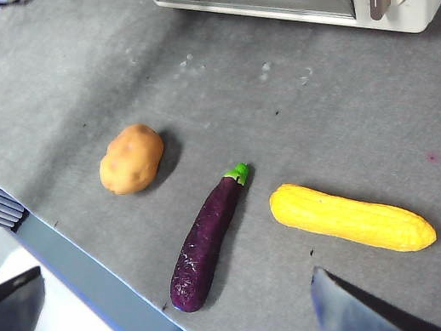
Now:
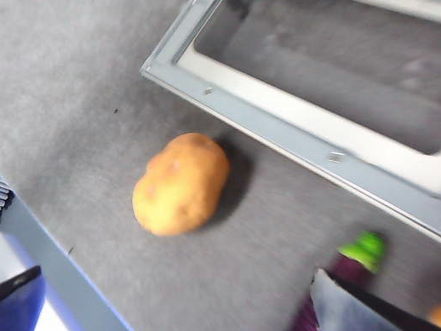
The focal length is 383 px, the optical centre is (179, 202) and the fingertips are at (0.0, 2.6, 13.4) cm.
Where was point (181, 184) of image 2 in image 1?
[133, 158]
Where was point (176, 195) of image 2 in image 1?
[131, 165]
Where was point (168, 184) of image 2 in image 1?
[124, 159]
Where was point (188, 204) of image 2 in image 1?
[139, 171]
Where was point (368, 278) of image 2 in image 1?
[240, 190]
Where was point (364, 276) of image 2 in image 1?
[238, 189]
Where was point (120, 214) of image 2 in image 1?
[90, 191]
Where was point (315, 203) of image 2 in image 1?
[213, 156]
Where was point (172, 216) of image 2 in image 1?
[129, 180]
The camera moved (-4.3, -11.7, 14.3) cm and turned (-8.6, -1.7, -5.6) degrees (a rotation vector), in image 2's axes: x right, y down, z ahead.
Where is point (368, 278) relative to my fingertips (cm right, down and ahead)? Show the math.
In image 1: (240, 190)
Lens distortion: small
With the camera's turn undone = (240, 190) rotated by (8.6, 1.7, 5.6) degrees = (256, 138)
Parallax in y = 138 - 278 = -140 px
Pixels from centre = 138 - 202 = -64 px
Depth = (focal length * move down - pixels from centre * move ahead) / parallax = (383 * (-11.7) - (-64) * 14.3) / (-140) = (-4481.1 - (-915.2)) / (-140) = -3565.9 / (-140) = 25.5 cm
Right of the camera = (x - centre x) * depth / focal length = (368 - 179) * 25.5 / 383 = 12.6 cm
Down from the camera = (y - centre y) * depth / focal length = (278 - 202) * 25.5 / 383 = 5.1 cm
From the fingertips = (right, down, depth) - fingertips = (12.6, 5.1, 25.5) - (0.0, 2.6, 13.4) = (12.6, 2.5, 12.1) cm
Would the fingertips close on that exact spot? no
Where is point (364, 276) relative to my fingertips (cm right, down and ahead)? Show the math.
In image 1: (238, 189)
Lens distortion: small
With the camera's turn undone = (238, 189) rotated by (8.6, 1.7, 5.6) degrees = (255, 137)
Parallax in y = 137 - 276 = -139 px
Pixels from centre = 137 - 202 = -65 px
Depth = (focal length * move down - pixels from centre * move ahead) / parallax = (383 * (-11.7) - (-65) * 14.3) / (-139) = (-4481.1 - (-929.5)) / (-139) = -3551.6 / (-139) = 25.6 cm
Right of the camera = (x - centre x) * depth / focal length = (364 - 179) * 25.6 / 383 = 12.4 cm
Down from the camera = (y - centre y) * depth / focal length = (276 - 202) * 25.6 / 383 = 4.9 cm
From the fingertips = (right, down, depth) - fingertips = (12.4, 4.9, 25.6) - (0.0, 2.6, 13.4) = (12.4, 2.3, 12.2) cm
Would the fingertips close on that exact spot? no
